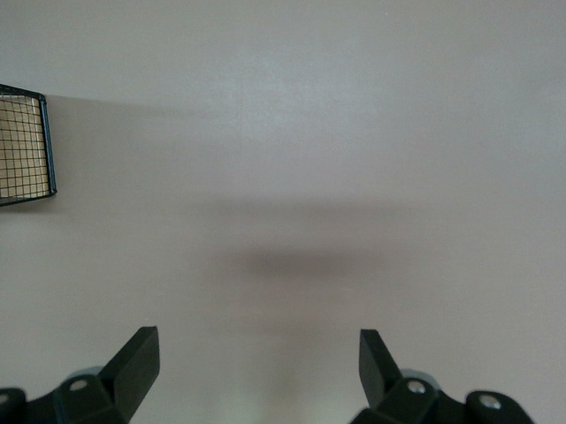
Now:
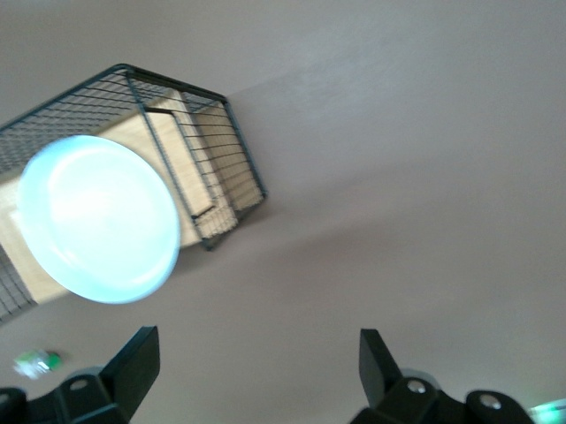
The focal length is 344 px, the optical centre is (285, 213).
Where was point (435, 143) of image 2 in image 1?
[209, 206]
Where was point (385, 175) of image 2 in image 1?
[162, 216]
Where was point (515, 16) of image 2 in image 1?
[292, 134]
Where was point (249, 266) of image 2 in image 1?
[20, 251]
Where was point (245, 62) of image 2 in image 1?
[71, 73]
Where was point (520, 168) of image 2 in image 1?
[267, 250]
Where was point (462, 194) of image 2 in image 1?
[219, 255]
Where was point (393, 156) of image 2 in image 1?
[173, 204]
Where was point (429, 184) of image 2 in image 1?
[195, 237]
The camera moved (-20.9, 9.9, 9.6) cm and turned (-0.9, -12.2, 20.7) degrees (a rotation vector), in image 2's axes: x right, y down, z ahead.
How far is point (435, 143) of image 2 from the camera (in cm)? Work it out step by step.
In image 1: (209, 206)
Lens distortion: small
Corrected for the turn = (209, 206) rotated by (0.9, 12.2, -20.7) degrees = (283, 215)
Shift in x = 283 - 435 = -152 px
Pixels from centre = 283 - 285 = -2 px
Depth = (focal length * move right - pixels from centre * move ahead) / shift = (344 * (-20.9) - (-2) * 9.6) / (-152) = (-7189.6 - (-19.2)) / (-152) = -7170.4 / (-152) = 47.2 cm
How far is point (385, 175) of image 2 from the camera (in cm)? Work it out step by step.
In image 1: (162, 216)
Lens distortion: small
Corrected for the turn = (162, 216) rotated by (0.9, 12.2, -20.7) degrees = (246, 239)
Shift in x = 246 - 385 = -139 px
Pixels from centre = 246 - 285 = -39 px
Depth = (focal length * move right - pixels from centre * move ahead) / shift = (344 * (-20.9) - (-39) * 9.6) / (-139) = (-7189.6 - (-374.4)) / (-139) = -6815.2 / (-139) = 49.0 cm
